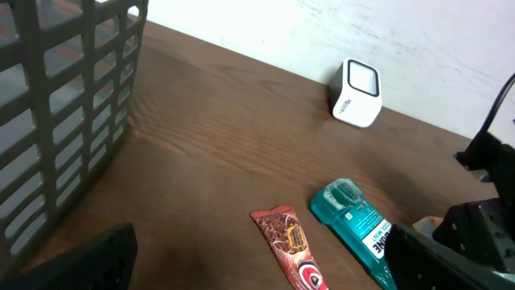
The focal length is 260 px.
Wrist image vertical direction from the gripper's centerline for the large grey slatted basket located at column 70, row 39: Up
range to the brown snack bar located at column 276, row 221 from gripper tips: 0.19 m
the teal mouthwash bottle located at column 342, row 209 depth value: 0.30 m
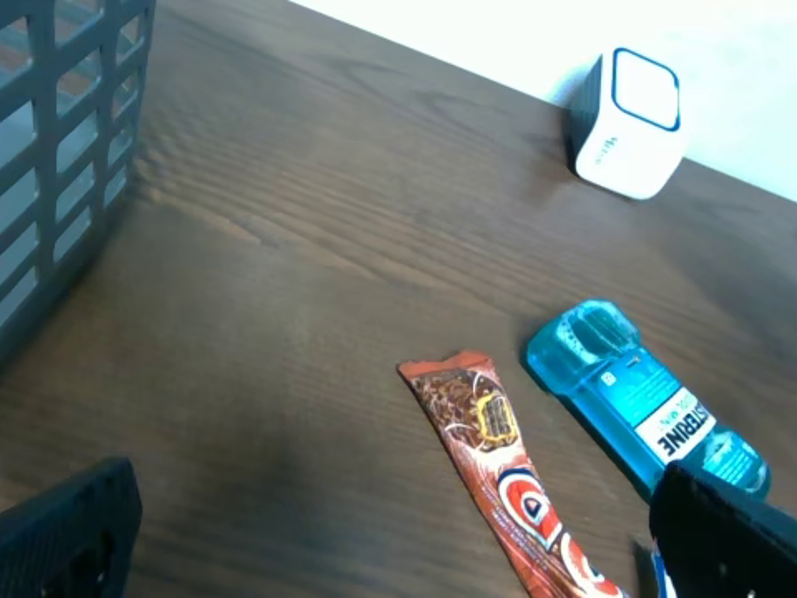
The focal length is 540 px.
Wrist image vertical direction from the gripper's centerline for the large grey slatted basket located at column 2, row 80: Up
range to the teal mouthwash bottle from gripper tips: 0.23 m
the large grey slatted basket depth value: 0.13 m
